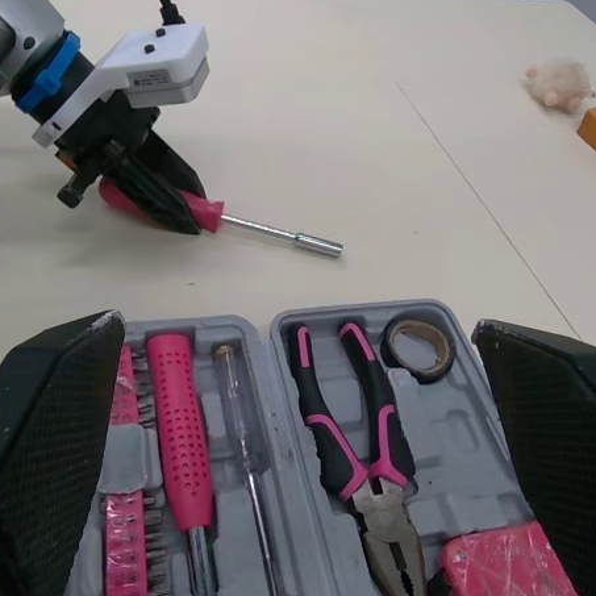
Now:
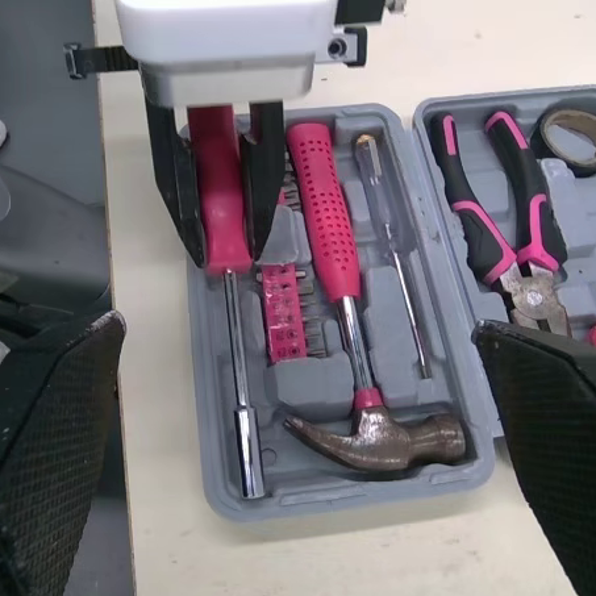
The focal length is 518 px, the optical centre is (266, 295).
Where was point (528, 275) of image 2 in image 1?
[379, 492]
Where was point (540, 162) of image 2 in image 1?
[387, 372]
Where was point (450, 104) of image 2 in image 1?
[305, 315]
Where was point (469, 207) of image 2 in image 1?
[321, 421]
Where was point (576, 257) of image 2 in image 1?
[425, 467]
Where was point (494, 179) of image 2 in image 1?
[347, 387]
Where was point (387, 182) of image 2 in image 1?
[243, 394]
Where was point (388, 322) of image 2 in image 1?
[239, 556]
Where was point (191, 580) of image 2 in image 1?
out of view
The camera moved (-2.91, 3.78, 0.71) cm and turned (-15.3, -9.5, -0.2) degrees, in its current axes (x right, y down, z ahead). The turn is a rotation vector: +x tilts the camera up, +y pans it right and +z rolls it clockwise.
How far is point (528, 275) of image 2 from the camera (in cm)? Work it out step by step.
In image 1: (379, 492)
Lens distortion: small
Corrected for the turn = (379, 492) rotated by (15.3, 9.5, 0.2) degrees = (463, 351)
Shift in y = 351 - 275 = 76 px
Pixels from centre = 351 - 295 = 56 px
Depth = (focal length * move down - pixels from centre * move ahead) / shift = (518 * 3.78 - 56 * 0.71) / 76 = (1958.04 - 39.76) / 76 = 1918.28 / 76 = 25.2 cm
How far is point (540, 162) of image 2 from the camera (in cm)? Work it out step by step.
In image 1: (387, 372)
Lens distortion: small
Corrected for the turn = (387, 372) rotated by (15.3, 9.5, 0.2) degrees = (482, 233)
Shift in y = 233 - 162 = 71 px
Pixels from centre = 233 - 295 = -62 px
Depth = (focal length * move down - pixels from centre * move ahead) / shift = (518 * 3.78 - (-62) * 0.71) / 71 = (1958.04 - (-44.02)) / 71 = 2002.06 / 71 = 28.2 cm
